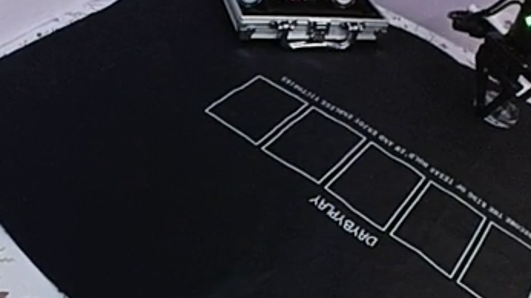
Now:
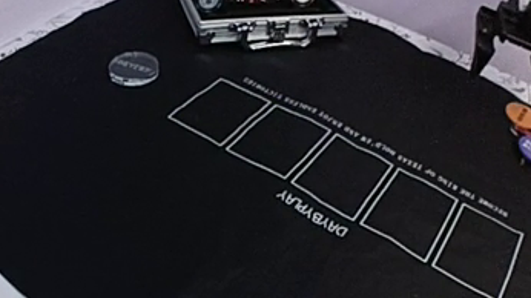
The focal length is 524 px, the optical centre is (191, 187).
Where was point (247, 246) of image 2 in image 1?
[278, 249]
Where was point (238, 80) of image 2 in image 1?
[276, 79]
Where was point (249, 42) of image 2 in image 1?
[289, 40]
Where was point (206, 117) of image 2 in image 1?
[243, 114]
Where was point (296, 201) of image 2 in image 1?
[329, 208]
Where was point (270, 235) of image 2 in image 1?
[302, 240]
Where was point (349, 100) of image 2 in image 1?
[385, 108]
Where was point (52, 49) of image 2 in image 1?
[90, 33]
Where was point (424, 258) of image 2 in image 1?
[450, 274]
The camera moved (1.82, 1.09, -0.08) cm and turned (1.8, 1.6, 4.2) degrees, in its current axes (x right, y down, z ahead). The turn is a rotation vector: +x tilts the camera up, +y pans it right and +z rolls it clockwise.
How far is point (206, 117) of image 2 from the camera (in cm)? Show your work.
In image 1: (243, 114)
Lens distortion: small
With the camera's turn undone = (243, 114) rotated by (-1.8, -1.6, -4.2) degrees = (223, 128)
Disparity in x = 223 − 206 = 17 px
Pixels from centre = 223 − 191 = 32 px
Depth = (focal length × move right − pixels from centre × move ahead) / disparity = (524 × 1.82 − 32 × (-0.08)) / 17 = (953.68 − (-2.56)) / 17 = 956.24 / 17 = 56.2 cm
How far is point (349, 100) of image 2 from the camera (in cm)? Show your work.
In image 1: (385, 108)
Lens distortion: too large to triangulate
Depth ≈ 58.3 cm
